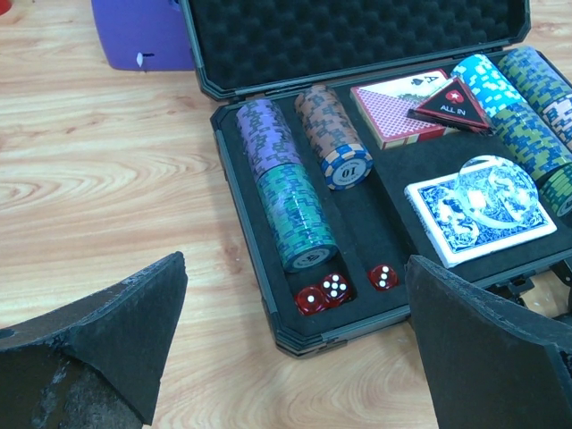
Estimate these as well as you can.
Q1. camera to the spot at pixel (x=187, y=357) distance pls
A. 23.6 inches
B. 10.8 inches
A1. B.

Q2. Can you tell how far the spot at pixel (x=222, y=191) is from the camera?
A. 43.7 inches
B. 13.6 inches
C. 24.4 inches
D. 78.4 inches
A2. B.

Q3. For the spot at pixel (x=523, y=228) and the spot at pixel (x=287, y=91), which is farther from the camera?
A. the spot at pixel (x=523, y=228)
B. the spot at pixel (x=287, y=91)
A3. B.

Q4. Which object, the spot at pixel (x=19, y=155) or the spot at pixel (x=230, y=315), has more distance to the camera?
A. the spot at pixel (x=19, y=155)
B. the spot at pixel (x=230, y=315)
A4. A.

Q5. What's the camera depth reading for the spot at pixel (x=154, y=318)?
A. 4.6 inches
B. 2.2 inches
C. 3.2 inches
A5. A.

